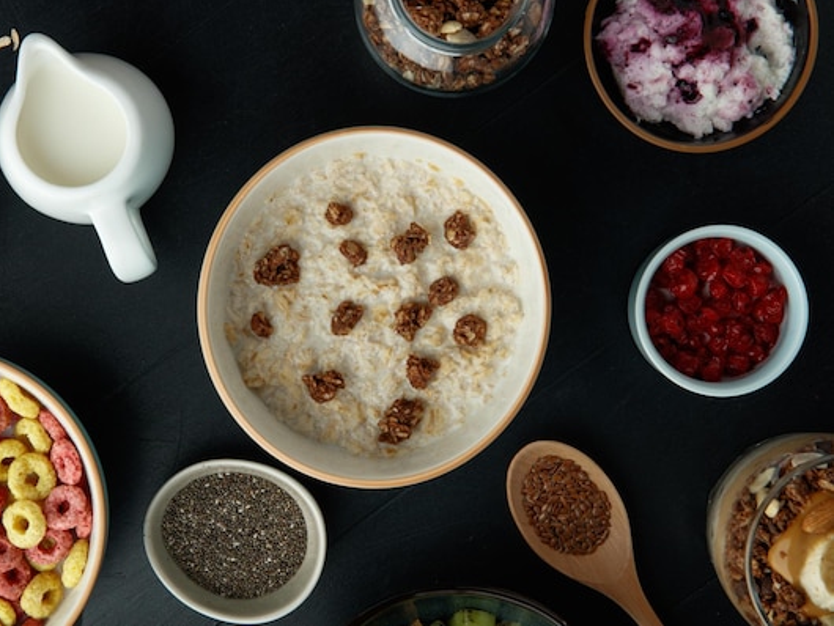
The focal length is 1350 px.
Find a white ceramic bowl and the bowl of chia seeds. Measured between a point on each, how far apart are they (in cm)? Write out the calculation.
White ceramic bowl: at (337, 455), depth ≈ 59.6 cm
Bowl of chia seeds: at (236, 540), depth ≈ 62.5 cm
Offset in the image plane ≈ 6.3 cm
Depth offset = 62.5 - 59.6 = 2.9 cm
Straight-line distance = √(offset in the image plane² + depth offset²) = √(6.3² + 2.9²) = 6.9 cm
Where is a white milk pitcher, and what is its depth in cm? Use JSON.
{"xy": [87, 147], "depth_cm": 57.6}
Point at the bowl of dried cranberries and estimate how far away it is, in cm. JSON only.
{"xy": [719, 310], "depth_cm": 60.5}
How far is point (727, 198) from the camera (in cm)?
62.7
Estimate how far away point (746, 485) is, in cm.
60.9
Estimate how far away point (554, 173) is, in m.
0.626
